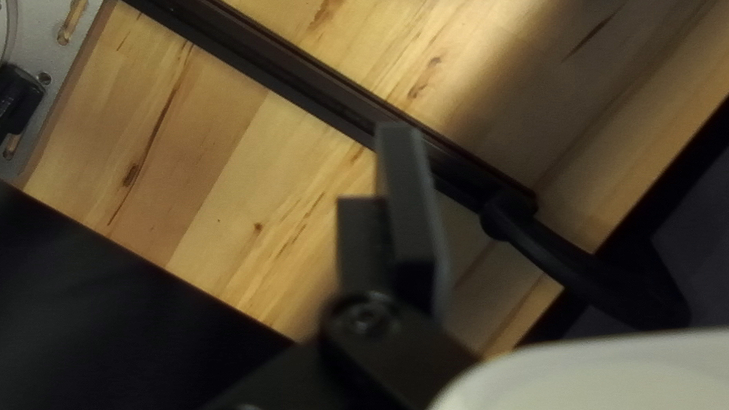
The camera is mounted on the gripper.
Of the point at (190, 368) and the point at (584, 296), is the latter farther from the camera?
Nope
What distance is the point at (360, 157) from the camera at?
About 43 centimetres from the camera.
Estimate the true distance between the point at (584, 296) and the point at (360, 157).
Somewhere around 13 centimetres.
